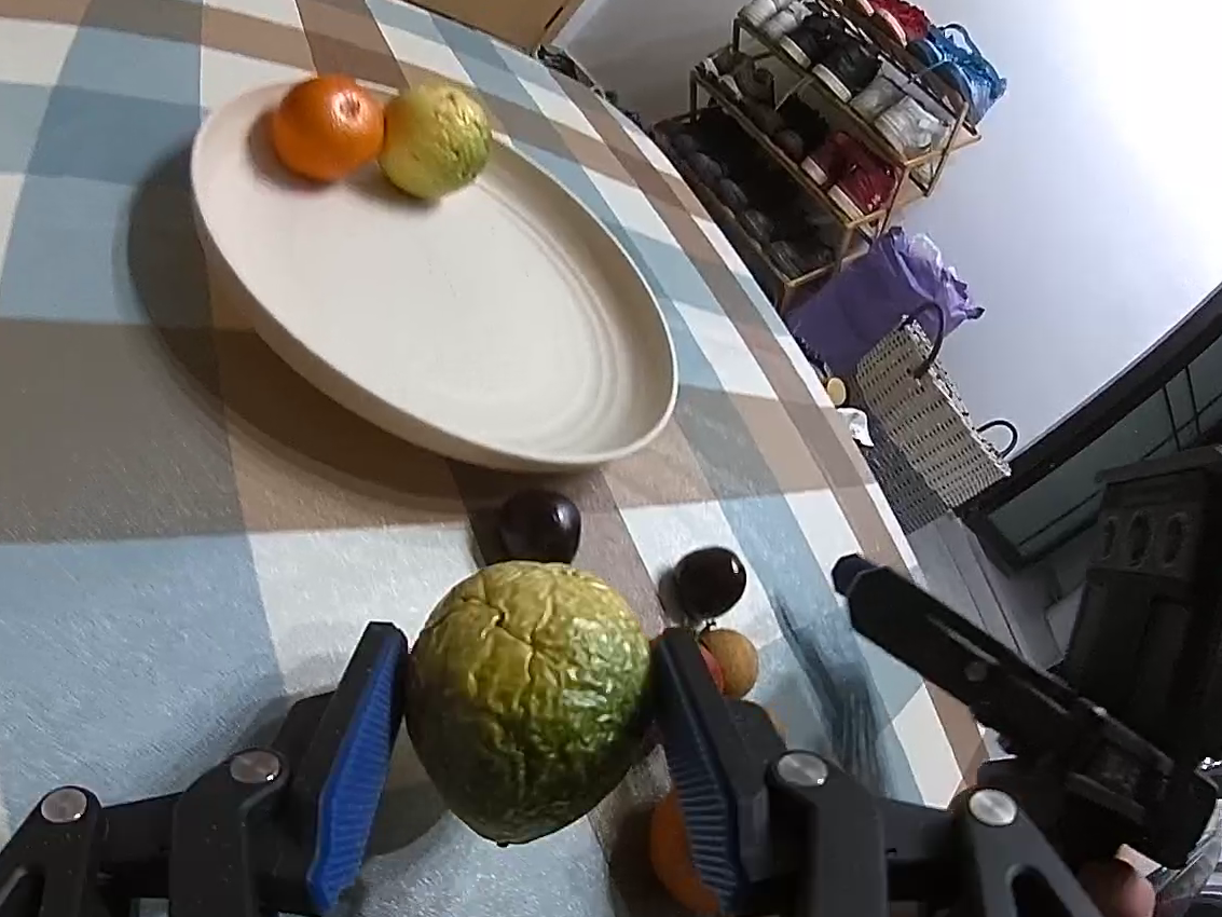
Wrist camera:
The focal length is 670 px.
After turning the picture upside down, would the wrinkled green-yellow fruit seen at <531, 659> end up nearer the top edge than the yellow-green fruit seen at <435, 128>? Format: JSON
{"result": "yes"}
If you spun the picture half a turn, which of the wrinkled green-yellow fruit seen at <531, 659> or the yellow-green fruit seen at <435, 128> would sit higher in the frame? Format: JSON
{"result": "the wrinkled green-yellow fruit"}
A laser rangefinder at the camera fires one pulse that strikes both the yellow-green fruit seen at <435, 128> and the wrinkled green-yellow fruit seen at <531, 659>. Does the reflection off the yellow-green fruit seen at <435, 128> come back earlier? Format: JSON
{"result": "no"}
